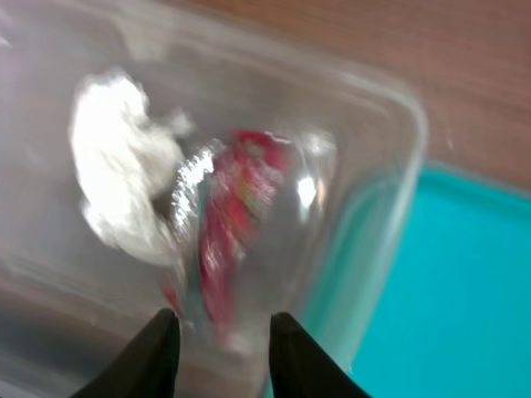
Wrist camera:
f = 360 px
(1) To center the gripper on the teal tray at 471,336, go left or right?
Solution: Right, I think.
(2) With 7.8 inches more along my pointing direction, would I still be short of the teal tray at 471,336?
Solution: no
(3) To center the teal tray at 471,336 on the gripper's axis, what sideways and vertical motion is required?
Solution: Go 6.5 inches to the right and 4.5 inches down.
